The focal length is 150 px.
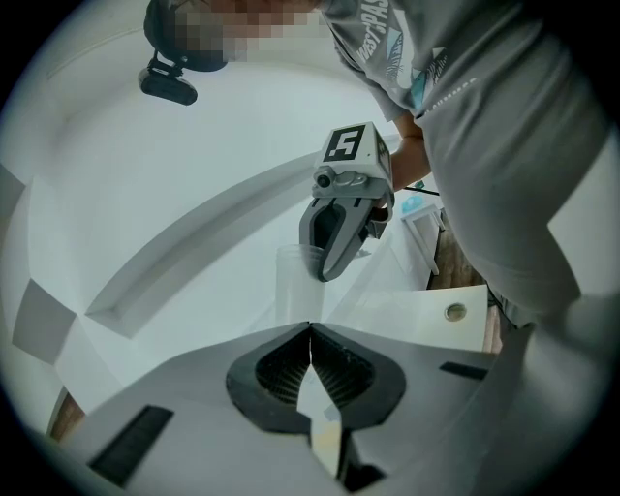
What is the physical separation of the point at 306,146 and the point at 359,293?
708 millimetres

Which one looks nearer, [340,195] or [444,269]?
[340,195]

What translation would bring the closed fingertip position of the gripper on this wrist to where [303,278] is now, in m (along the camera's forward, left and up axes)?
(0.036, 0.015, 0.023)

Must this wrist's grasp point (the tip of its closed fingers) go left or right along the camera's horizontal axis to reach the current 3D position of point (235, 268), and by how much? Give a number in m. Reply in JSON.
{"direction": "left", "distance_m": 0.311}

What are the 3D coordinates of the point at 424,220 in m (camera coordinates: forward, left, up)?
(1.376, -1.276, 0.314)

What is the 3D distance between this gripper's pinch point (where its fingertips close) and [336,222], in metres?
0.125

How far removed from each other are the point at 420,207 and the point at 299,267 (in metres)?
1.300

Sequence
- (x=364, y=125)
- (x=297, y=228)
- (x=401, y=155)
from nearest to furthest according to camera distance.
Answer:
(x=364, y=125) < (x=401, y=155) < (x=297, y=228)

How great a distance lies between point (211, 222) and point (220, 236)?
0.075 meters

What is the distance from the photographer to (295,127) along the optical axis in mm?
647

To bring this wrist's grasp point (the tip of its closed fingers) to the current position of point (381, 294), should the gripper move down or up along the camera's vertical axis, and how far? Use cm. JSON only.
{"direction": "down", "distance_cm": 6.4}

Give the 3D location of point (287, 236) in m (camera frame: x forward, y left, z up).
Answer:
(0.681, 0.109, 0.055)

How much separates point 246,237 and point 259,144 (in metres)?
0.405

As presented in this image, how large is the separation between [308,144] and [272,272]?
65.3 centimetres

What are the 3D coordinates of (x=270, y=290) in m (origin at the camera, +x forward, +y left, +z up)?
(0.600, 0.169, -0.179)

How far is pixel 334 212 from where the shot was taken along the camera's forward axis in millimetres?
185

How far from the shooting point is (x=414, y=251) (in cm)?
110.7

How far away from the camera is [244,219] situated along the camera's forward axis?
0.610 metres

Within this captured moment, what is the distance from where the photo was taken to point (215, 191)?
422 mm

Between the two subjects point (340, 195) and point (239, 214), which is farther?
point (239, 214)

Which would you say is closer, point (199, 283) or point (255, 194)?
point (199, 283)

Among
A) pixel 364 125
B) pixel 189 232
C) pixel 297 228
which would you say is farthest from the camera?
pixel 297 228

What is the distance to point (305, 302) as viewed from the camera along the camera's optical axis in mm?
146

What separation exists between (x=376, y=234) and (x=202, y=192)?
1.702 ft

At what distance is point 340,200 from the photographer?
0.173 m

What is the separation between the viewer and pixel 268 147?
21.36 inches

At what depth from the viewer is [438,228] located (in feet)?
5.449
